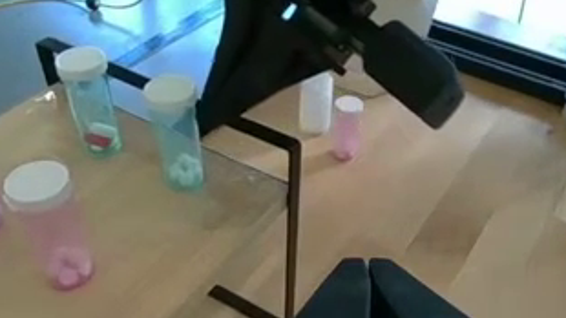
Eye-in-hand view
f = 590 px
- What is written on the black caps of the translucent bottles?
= The caps are white, not black.
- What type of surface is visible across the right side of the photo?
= A light brown surface with a wood-like appearance is visible there.
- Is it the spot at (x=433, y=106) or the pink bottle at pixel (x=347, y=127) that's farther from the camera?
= pink bottle at pixel (x=347, y=127)
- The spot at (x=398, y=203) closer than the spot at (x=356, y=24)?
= no
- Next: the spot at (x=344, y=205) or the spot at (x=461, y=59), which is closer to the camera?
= spot at (x=344, y=205)
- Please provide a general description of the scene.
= Several translucent bottles with white caps, some tinted pink and others blue-green, stand on and around a clear panel and a wooden surface. A dark angular frame runs through the middle of the view, and black robotic equipment extends in from the top. The tips of a dark gripper are visible at the bottom edge.
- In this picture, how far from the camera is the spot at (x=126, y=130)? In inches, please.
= 15.2
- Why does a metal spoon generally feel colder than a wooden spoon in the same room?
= Metal conducts heat away from the hand more quickly than wood does.
